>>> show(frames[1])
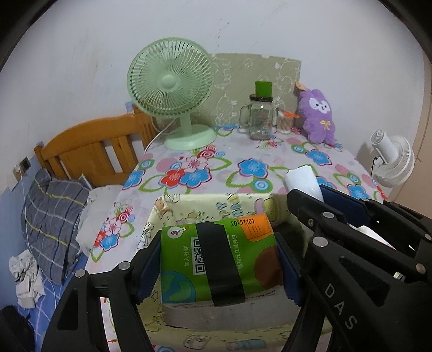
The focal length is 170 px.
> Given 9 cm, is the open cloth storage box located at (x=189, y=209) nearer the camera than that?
no
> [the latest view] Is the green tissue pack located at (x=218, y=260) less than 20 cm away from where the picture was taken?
yes
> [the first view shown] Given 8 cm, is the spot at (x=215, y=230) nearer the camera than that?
no
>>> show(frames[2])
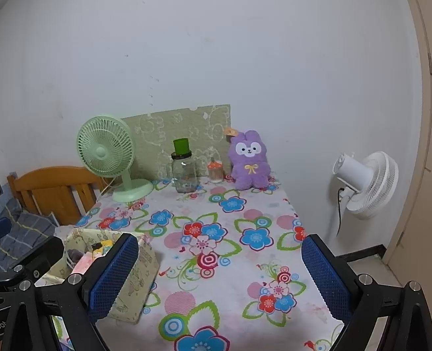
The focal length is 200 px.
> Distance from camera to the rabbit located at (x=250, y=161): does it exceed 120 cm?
no
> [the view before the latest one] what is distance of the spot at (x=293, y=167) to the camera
38.5 cm
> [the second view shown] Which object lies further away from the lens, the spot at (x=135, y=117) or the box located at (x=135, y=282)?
the spot at (x=135, y=117)
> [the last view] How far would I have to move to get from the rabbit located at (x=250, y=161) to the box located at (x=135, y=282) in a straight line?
52.3 cm
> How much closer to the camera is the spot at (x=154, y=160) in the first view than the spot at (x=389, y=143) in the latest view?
30.0 cm
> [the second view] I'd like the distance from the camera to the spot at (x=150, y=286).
34.1 cm
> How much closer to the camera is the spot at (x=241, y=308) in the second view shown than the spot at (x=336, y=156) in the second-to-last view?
13.0 cm
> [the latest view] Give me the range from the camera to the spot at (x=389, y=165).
53.3 cm
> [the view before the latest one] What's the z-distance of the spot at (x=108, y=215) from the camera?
29.7 cm
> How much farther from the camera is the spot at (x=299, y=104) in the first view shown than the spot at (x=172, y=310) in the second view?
19.6 cm
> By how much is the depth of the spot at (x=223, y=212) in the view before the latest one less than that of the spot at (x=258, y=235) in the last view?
27.8 cm
